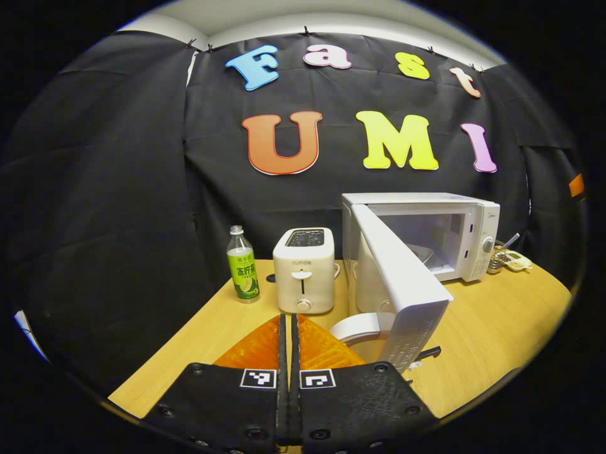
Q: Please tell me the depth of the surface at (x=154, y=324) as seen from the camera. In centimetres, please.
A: Estimated at 51.6 cm.
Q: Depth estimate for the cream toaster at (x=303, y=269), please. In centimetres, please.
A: It's roughly 36.3 cm from the lens.
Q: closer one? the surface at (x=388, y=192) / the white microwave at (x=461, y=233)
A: It's the white microwave at (x=461, y=233).
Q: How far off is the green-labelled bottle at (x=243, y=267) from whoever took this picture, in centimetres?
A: The depth is 41.5 cm.
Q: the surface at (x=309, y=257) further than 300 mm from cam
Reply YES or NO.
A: YES
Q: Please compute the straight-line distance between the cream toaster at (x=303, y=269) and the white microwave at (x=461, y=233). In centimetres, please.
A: About 38.8 cm apart.
